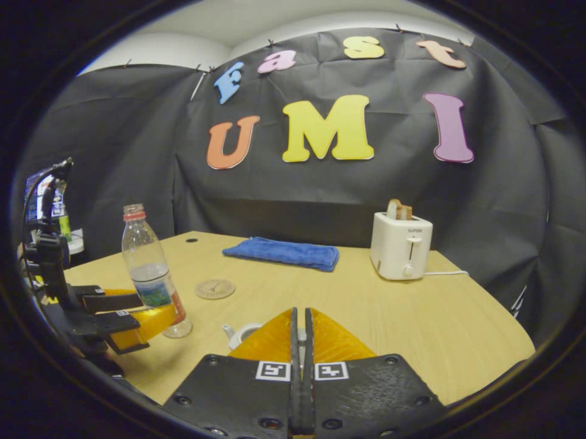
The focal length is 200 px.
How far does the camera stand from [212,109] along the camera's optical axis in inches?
42.17

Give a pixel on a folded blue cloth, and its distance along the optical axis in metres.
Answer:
[280,253], 0.612 metres

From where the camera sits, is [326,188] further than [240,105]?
No

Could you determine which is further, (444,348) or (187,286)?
(187,286)

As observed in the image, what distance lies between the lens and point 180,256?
650 mm

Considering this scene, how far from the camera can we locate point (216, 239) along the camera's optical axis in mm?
921

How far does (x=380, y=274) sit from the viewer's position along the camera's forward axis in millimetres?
475

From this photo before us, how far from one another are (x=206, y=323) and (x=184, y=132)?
1.453 metres

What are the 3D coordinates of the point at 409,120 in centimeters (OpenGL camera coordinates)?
(42.4, 43.4, -57.2)

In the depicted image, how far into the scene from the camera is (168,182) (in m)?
1.203

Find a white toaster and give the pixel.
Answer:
(401, 245)

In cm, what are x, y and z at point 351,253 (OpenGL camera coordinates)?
(21.1, -13.5, -69.5)

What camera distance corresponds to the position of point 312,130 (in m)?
0.778

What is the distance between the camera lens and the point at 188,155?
3.802ft

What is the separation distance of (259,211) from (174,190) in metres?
0.787

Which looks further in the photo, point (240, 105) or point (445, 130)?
point (240, 105)

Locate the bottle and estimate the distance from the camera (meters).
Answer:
(151, 274), 0.202 meters

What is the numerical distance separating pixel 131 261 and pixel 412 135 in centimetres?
85.2

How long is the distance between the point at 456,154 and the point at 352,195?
1.487 feet

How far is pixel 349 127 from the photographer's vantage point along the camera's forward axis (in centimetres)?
69.7

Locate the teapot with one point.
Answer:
(240,334)
